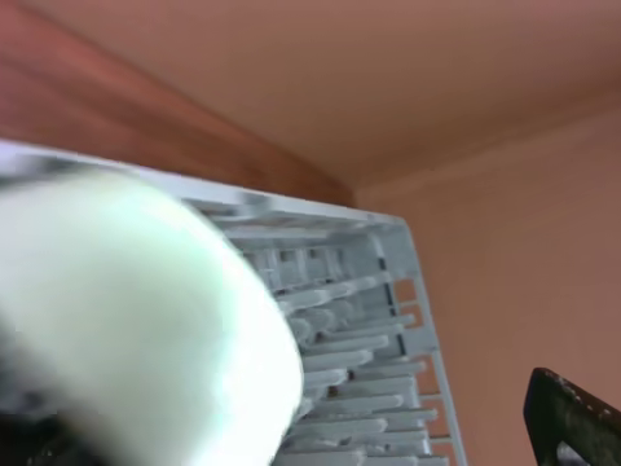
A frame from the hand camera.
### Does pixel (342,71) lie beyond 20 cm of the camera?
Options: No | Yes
Yes

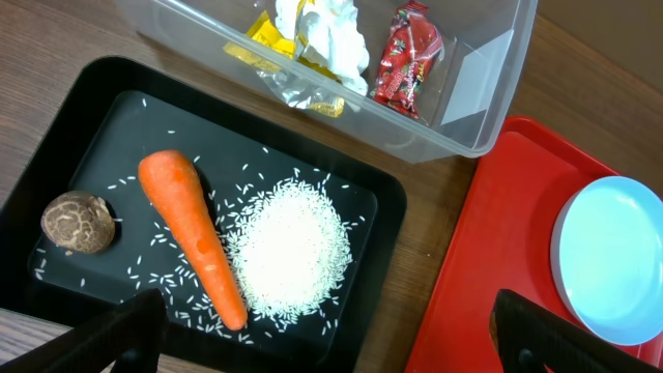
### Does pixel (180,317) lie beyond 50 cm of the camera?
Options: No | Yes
No

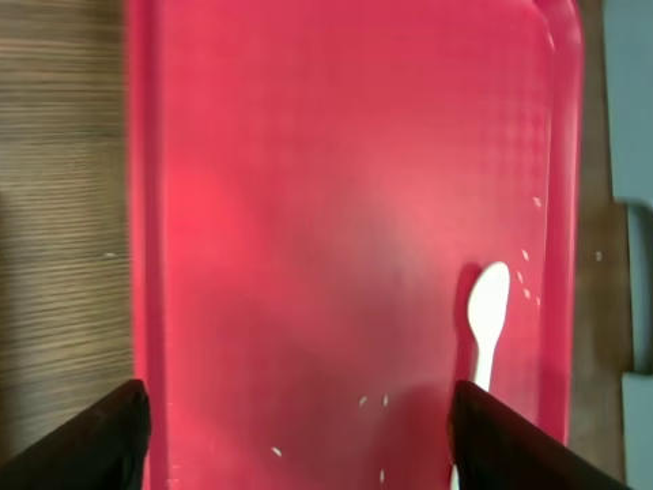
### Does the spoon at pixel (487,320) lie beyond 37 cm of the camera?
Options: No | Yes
No

